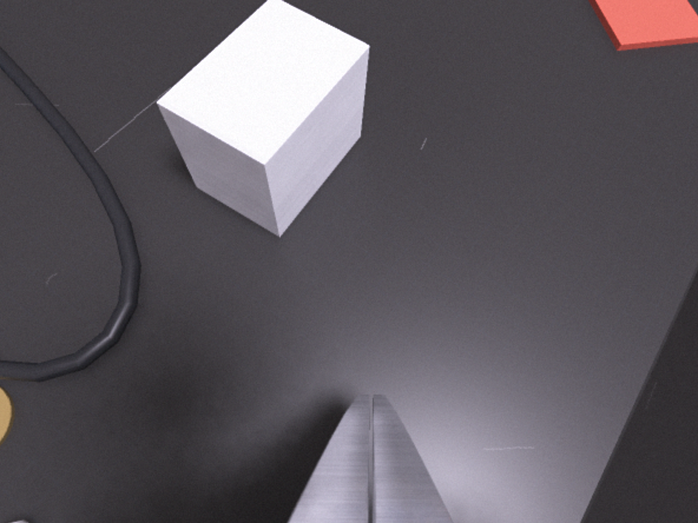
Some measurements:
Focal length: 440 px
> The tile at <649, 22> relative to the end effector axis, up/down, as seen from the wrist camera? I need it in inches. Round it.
4 inches up
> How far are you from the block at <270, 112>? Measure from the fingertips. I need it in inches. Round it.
3 inches
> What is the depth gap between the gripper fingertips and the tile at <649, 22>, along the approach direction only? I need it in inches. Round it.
7 inches
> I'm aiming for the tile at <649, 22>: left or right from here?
Right
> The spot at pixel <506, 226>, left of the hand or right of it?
Right
